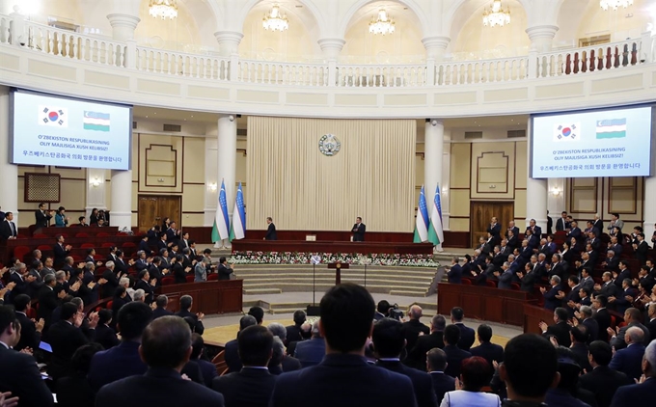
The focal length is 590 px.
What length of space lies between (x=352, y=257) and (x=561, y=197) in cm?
686

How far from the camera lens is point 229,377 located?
2.86 meters

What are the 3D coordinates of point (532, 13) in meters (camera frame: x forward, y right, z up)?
(17.70, 6.12, 5.71)

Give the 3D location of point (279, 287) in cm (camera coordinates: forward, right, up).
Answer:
(1505, -124, -215)

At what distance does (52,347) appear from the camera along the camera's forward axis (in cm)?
412

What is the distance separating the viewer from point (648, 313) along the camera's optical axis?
7133mm

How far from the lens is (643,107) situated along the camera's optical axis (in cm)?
1444

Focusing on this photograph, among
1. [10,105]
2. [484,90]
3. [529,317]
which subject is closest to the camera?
[529,317]

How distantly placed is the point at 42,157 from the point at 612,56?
14487 millimetres

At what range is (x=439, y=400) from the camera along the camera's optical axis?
4125 mm

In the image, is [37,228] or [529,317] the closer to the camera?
[529,317]

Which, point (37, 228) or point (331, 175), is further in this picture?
point (331, 175)

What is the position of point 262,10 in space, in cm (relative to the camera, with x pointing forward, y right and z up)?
(2105, -232, 689)

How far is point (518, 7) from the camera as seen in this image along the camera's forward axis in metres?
20.1

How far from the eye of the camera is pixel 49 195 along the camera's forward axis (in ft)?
57.6

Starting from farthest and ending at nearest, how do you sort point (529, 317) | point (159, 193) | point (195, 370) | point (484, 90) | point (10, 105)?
point (159, 193)
point (484, 90)
point (10, 105)
point (529, 317)
point (195, 370)

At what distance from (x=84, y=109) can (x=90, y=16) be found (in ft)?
16.6

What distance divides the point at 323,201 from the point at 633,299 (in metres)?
11.1

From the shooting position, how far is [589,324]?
689 centimetres

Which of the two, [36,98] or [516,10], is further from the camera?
[516,10]

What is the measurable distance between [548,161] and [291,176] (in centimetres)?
778

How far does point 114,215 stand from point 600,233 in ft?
41.6

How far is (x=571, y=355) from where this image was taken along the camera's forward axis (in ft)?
14.2
